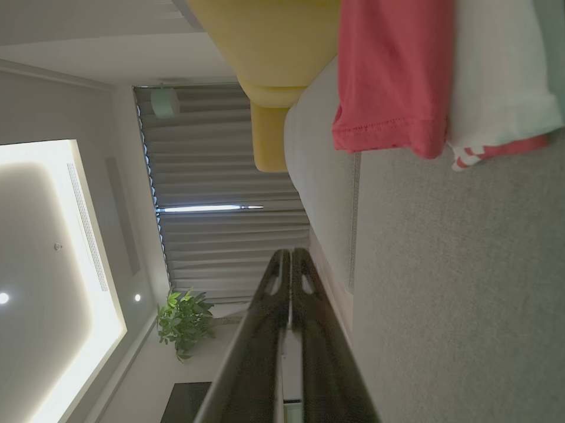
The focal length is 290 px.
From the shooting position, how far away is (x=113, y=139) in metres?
3.481

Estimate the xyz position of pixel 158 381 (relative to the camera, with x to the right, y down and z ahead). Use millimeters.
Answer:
(-1323, 1806, 2932)

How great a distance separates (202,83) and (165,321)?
281.5cm

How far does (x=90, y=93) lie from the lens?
308.6 centimetres

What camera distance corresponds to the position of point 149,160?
3674mm

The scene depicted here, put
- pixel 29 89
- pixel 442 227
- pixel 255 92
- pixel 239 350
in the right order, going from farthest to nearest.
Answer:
pixel 29 89, pixel 255 92, pixel 442 227, pixel 239 350

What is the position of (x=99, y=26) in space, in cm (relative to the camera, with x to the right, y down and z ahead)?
(-97.2, -98.4, 158.8)

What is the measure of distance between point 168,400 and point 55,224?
1.985 m

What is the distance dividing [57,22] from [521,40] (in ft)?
7.109

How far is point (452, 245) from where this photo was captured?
6.92 inches

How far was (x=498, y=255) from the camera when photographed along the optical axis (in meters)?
0.142

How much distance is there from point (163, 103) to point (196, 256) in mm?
2018

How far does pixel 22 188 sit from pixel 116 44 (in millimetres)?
1485

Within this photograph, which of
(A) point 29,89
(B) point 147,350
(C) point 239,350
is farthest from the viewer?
(B) point 147,350

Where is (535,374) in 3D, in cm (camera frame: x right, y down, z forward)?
(11.4, 7.3, 11.8)

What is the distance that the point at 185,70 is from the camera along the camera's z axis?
8.764 ft

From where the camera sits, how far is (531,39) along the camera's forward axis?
0.332 feet

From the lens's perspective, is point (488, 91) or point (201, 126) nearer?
point (488, 91)

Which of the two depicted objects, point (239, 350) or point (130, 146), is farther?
point (130, 146)

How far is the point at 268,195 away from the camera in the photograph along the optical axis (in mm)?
3840

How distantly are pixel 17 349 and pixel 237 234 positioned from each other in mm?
2468

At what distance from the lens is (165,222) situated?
12.792 feet

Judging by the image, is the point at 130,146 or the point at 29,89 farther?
the point at 130,146
